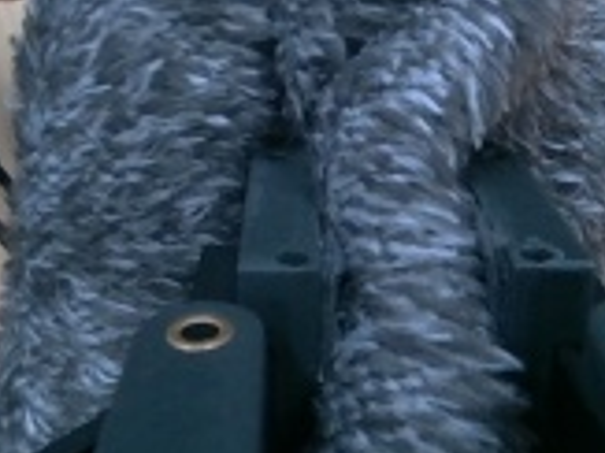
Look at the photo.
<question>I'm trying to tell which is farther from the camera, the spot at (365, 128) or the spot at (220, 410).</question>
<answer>spot at (365, 128)</answer>
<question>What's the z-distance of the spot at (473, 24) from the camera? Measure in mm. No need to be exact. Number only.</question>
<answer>90</answer>
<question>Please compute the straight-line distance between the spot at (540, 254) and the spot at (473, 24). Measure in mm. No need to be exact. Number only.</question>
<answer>28</answer>
